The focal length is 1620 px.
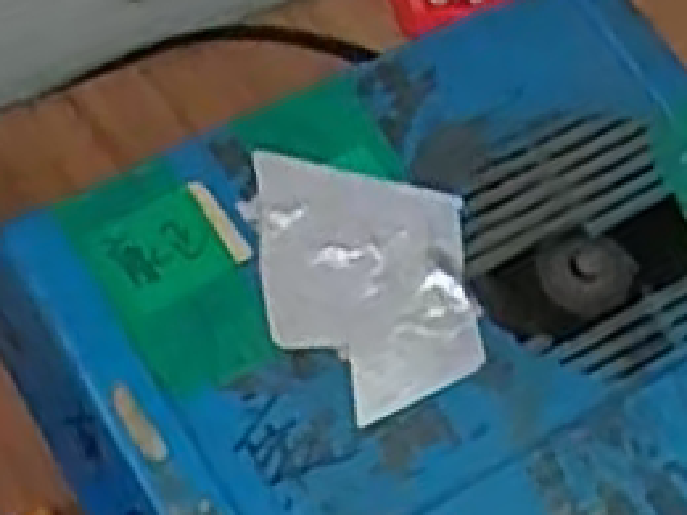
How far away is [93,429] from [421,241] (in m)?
0.115

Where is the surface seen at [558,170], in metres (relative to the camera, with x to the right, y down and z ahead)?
(0.069, -0.028, 0.524)

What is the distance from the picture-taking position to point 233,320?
1.561ft

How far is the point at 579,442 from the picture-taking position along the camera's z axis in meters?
0.476

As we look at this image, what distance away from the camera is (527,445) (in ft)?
1.557

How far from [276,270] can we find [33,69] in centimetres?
27.0

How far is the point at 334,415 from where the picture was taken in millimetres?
471

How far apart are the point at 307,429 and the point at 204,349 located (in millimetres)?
38

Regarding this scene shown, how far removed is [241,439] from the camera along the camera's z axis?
18.11 inches

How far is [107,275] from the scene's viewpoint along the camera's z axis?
18.85 inches

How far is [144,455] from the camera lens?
1.487 ft

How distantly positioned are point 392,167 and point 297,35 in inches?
9.36

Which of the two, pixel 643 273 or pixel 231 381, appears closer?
pixel 231 381

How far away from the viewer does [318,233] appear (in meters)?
0.495

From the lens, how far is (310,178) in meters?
0.504

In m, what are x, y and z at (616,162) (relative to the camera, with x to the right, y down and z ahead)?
(0.088, -0.031, 0.529)

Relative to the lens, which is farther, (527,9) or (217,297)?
(527,9)

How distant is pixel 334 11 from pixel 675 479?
35.1 centimetres

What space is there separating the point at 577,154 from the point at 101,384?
0.568 feet

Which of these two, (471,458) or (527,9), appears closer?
(471,458)

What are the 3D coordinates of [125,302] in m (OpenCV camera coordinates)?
(-0.064, 0.013, 0.475)
